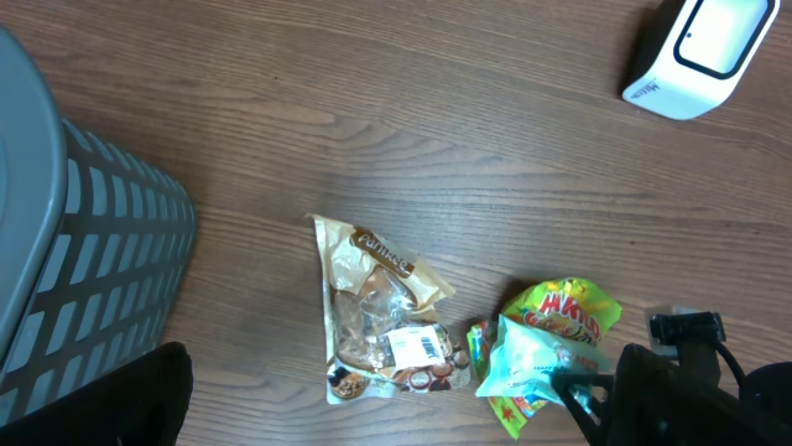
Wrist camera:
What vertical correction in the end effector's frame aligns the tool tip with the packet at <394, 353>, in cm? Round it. Move 21 cm down.
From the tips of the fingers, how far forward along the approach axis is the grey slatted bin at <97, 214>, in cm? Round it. Around 12 cm forward.
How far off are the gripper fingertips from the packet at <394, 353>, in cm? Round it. 31 cm, roughly.
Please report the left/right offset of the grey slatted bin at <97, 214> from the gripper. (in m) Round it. My estimate is 0.16 m left.
